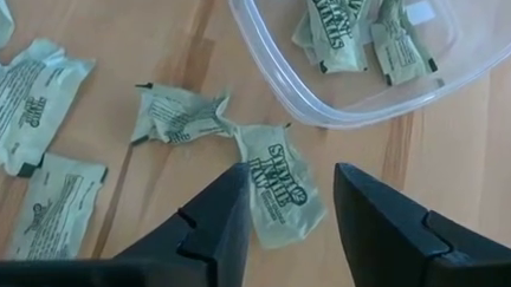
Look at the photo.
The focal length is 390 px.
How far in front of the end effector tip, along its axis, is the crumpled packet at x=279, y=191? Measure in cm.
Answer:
5.3 centimetres.
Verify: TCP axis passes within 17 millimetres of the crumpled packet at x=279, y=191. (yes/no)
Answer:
No
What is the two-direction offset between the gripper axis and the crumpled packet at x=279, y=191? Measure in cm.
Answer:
0.3 centimetres to the left; 3.4 centimetres down.
